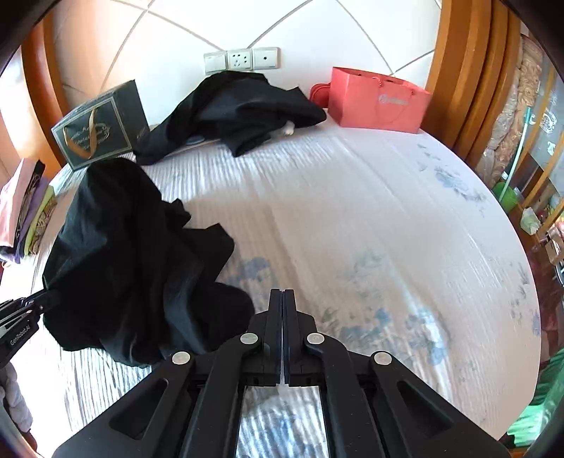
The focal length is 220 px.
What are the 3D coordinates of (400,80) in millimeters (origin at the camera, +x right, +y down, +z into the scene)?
(367, -482, 453)

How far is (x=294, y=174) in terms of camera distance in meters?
0.36

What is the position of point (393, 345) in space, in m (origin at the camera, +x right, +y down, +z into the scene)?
(0.129, 0.123, 0.200)

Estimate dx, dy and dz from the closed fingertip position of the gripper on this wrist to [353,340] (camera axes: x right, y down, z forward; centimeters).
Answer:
(7.8, 7.6, 7.8)

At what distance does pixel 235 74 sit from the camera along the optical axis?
0.41 meters

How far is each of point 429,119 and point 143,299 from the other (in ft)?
3.42

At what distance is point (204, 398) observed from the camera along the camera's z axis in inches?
1.76

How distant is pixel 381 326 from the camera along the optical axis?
214mm

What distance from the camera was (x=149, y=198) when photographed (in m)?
0.21

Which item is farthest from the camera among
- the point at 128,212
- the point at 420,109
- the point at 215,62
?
the point at 215,62

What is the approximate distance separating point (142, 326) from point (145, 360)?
0.04 m

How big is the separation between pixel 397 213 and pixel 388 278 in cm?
12.5

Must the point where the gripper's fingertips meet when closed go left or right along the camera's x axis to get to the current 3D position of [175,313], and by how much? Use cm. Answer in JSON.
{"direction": "left", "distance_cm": 9.8}

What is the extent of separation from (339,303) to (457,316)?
0.605ft

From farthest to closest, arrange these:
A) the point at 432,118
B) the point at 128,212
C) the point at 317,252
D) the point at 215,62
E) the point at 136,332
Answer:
the point at 432,118 > the point at 215,62 > the point at 317,252 > the point at 128,212 > the point at 136,332

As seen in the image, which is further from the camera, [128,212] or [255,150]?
[255,150]

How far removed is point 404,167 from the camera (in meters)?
0.39

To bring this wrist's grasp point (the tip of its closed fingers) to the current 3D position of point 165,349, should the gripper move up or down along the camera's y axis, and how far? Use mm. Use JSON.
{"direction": "down", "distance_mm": 73}

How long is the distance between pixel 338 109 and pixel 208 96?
0.32m

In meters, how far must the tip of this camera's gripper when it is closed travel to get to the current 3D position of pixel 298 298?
0.11

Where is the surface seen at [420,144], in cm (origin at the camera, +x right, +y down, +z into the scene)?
(39.2, -26.2, 47.3)

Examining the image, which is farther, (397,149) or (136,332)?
(397,149)

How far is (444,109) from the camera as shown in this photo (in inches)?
22.79

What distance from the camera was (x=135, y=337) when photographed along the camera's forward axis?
162 millimetres

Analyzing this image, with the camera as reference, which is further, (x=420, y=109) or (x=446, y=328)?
(x=420, y=109)

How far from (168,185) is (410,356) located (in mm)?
450

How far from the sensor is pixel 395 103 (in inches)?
16.65
